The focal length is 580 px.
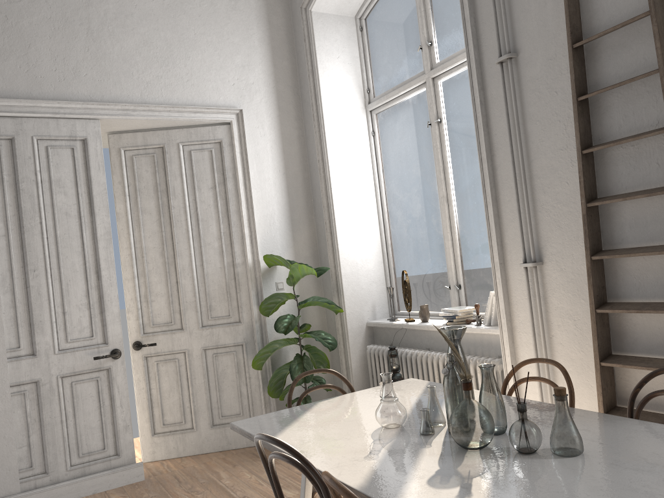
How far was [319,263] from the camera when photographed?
17.5ft

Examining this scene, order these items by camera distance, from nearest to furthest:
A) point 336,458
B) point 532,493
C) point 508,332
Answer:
1. point 532,493
2. point 336,458
3. point 508,332

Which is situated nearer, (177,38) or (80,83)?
(80,83)

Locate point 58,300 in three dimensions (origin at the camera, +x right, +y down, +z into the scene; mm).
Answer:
(-2032, 346, 4275)

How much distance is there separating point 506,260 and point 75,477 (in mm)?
3428

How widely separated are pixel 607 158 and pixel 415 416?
1.54 m

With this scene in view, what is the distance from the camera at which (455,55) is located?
4273 mm

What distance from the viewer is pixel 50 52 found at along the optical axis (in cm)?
434

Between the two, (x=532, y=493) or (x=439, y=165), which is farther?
(x=439, y=165)

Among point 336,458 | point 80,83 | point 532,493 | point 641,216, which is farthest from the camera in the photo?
point 80,83

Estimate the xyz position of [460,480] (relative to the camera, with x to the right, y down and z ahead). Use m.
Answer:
(0.39, 0.69, 1.75)

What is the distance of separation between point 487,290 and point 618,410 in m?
1.54

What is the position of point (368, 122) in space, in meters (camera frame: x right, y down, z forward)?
(0.34, -1.21, 5.27)

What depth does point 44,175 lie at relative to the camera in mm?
4290

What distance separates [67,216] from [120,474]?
1.99 meters

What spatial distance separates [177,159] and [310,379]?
2.19 m

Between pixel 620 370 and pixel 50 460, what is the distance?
12.5 feet

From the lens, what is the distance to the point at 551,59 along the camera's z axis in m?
2.99

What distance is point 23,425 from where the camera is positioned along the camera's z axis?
4100 millimetres

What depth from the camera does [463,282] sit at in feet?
14.6

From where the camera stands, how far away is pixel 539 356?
3.23 metres

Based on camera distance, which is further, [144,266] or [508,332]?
[144,266]

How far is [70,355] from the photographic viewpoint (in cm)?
427
